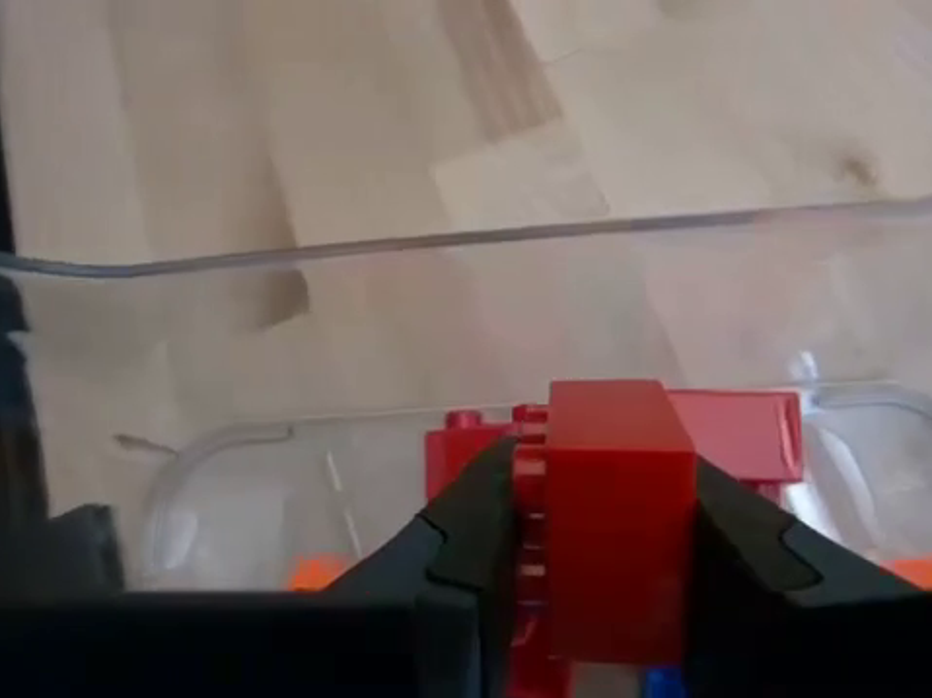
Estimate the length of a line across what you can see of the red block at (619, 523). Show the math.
Actual size ≈ 1.8 cm
Opposite edges: (547, 523), (691, 523)
Apparent size = 691 − 547 = 144 px
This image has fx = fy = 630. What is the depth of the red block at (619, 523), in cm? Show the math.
Distance from the camera = focal length × actual size ÷ apparent size = 630 × 1.8 ÷ 144 = 7.9 cm
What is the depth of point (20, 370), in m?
0.197
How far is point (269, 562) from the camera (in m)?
0.172
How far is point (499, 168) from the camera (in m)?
0.199
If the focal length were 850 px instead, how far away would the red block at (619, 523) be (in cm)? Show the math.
Distance from the camera = focal length × actual size ÷ apparent size = 850 × 1.8 ÷ 144 = 10.6 cm
